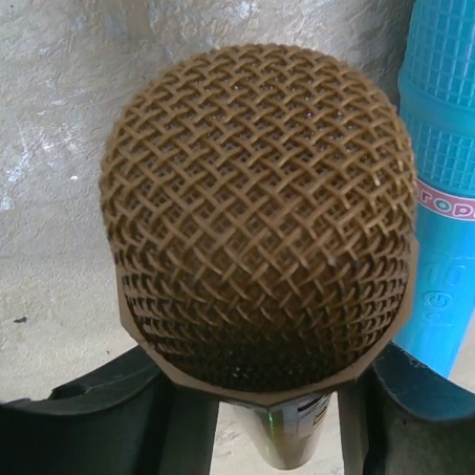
**Work out how far the gripper fingertips are from the microphone at x=257, y=184.
A: 9.4 cm B: 14.7 cm**
A: 9.4 cm

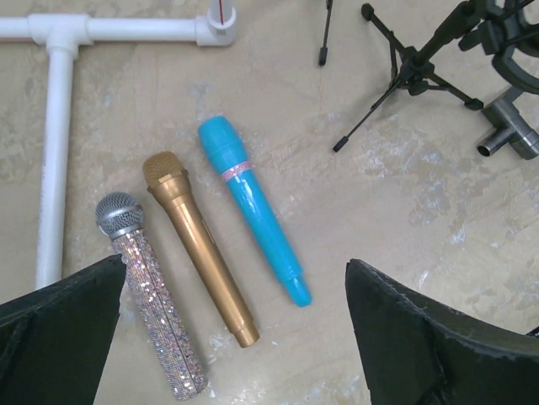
**Work out how far the gripper fingertips are from the stand at x=411, y=76.
A: 74.9 cm B: 34.9 cm C: 16.3 cm**
B: 34.9 cm

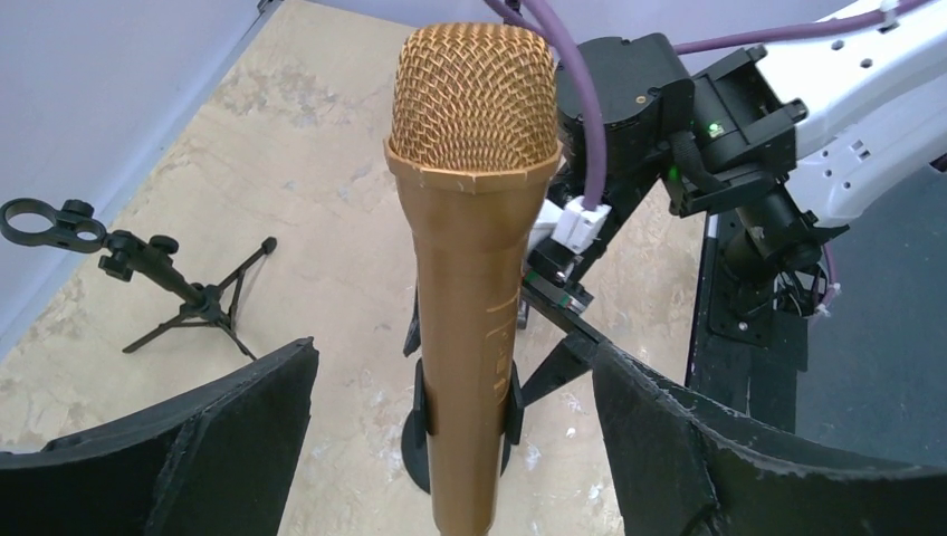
**Work out how far the gripper fingertips are from the microphone.
A: 3.8 cm B: 6.4 cm**
B: 6.4 cm

